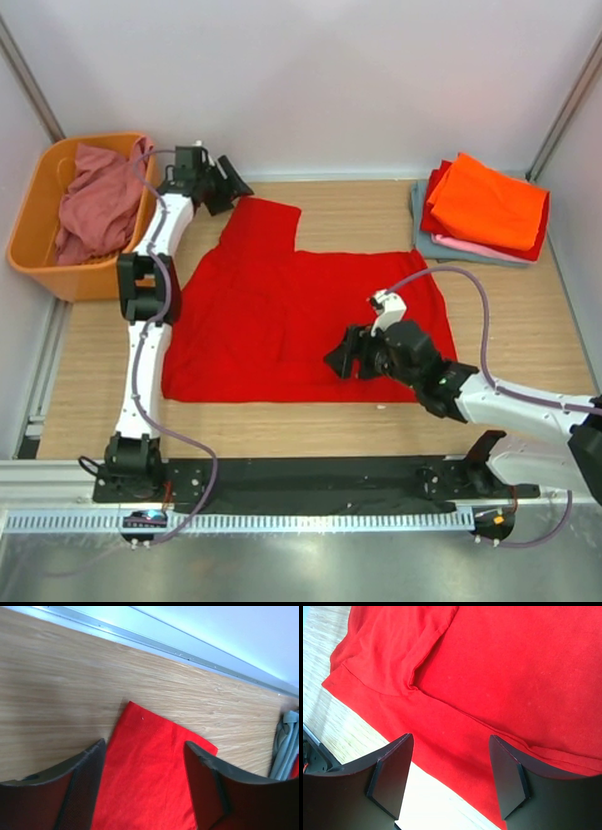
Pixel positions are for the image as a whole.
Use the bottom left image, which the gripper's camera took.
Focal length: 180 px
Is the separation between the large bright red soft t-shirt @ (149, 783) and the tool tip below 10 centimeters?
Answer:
yes
